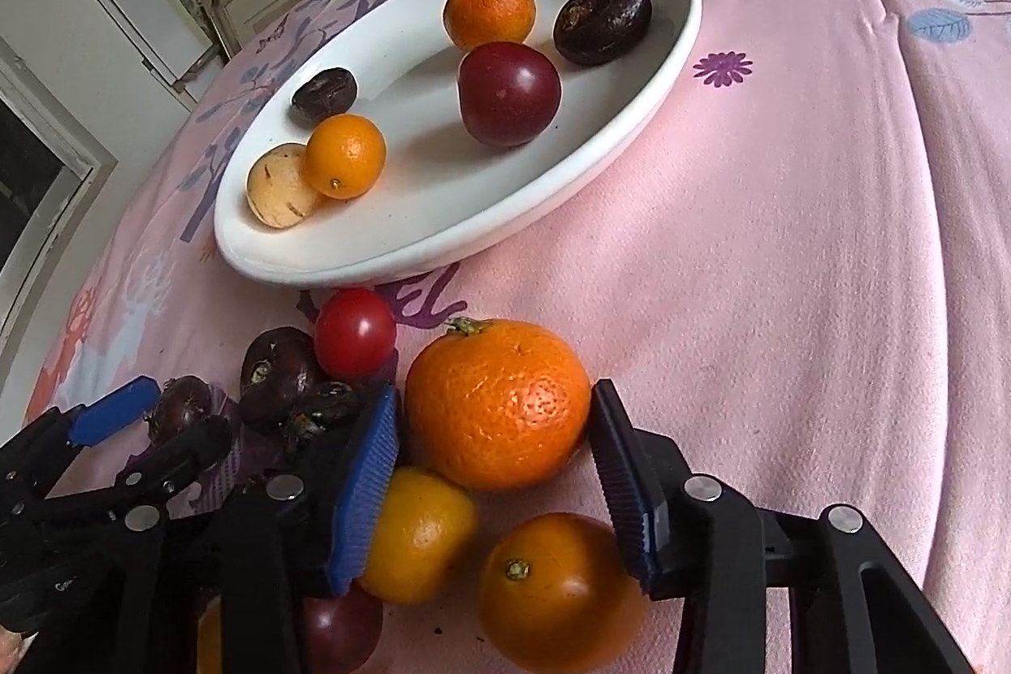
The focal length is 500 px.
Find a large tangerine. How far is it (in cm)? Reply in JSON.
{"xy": [498, 414], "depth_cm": 10.2}
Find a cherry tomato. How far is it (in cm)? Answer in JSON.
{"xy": [356, 333], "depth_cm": 15.5}
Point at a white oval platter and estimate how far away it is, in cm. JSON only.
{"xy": [599, 136], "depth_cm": 13.1}
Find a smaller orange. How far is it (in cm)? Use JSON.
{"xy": [559, 593], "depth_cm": 7.4}
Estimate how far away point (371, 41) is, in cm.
30.4
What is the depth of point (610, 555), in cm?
8.1
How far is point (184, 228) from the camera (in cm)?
33.1
